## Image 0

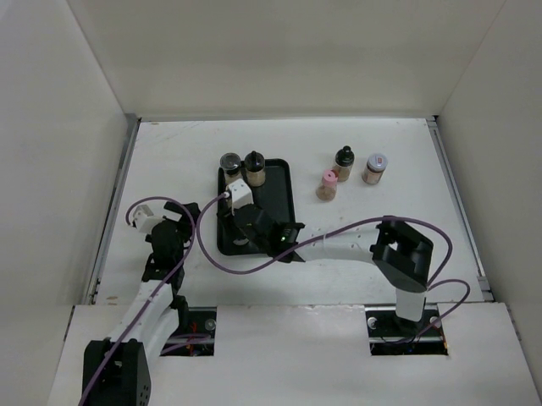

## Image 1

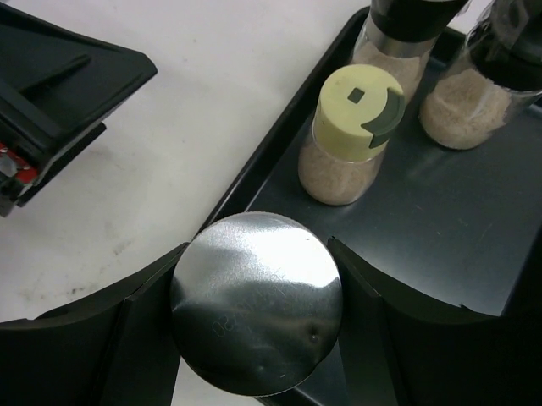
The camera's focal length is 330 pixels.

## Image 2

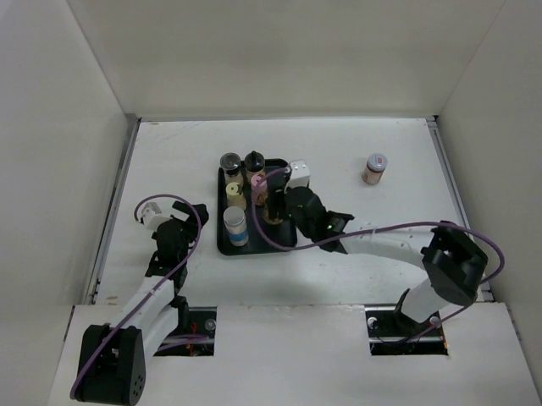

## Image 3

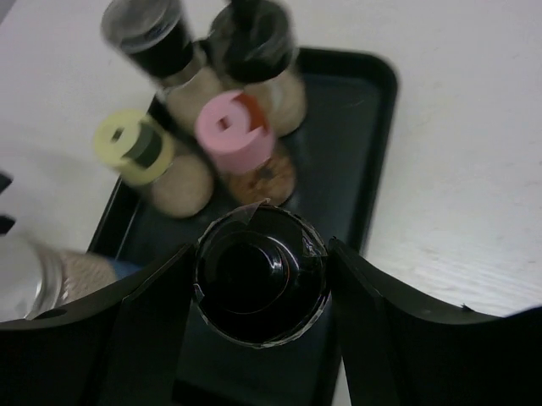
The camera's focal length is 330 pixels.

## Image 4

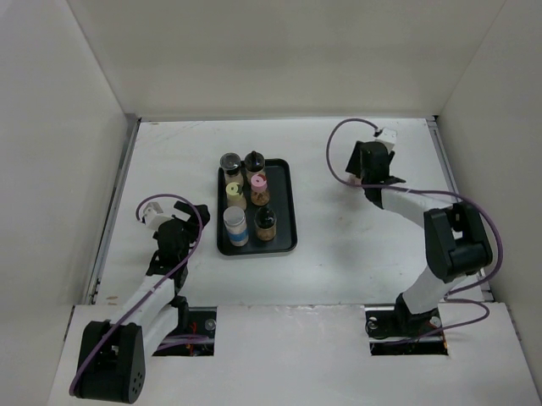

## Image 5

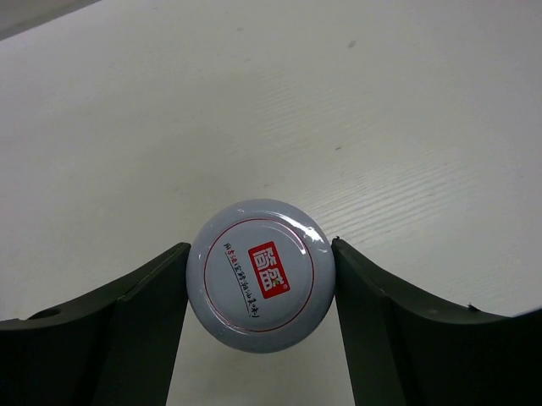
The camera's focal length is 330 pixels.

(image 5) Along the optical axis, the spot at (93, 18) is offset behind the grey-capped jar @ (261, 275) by 17.9 cm.
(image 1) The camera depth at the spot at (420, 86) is 30.3 cm.
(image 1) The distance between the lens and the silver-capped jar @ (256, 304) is 10.1 cm.
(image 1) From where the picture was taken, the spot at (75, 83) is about 14.7 cm away.
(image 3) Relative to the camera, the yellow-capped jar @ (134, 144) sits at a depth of 23.0 cm.
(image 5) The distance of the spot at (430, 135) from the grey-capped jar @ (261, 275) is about 18.4 cm.
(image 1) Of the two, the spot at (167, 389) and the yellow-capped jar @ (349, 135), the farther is the yellow-capped jar @ (349, 135).
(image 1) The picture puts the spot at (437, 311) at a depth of 6.9 cm.
